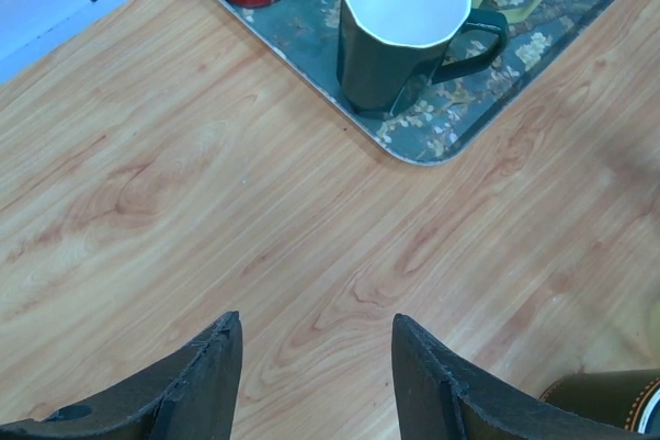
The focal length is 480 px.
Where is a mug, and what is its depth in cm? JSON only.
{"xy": [397, 32], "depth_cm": 29.5}
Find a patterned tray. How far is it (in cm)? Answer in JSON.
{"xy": [425, 136], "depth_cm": 40.4}
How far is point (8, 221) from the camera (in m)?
0.36
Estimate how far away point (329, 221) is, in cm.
38.3
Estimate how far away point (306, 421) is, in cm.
34.3
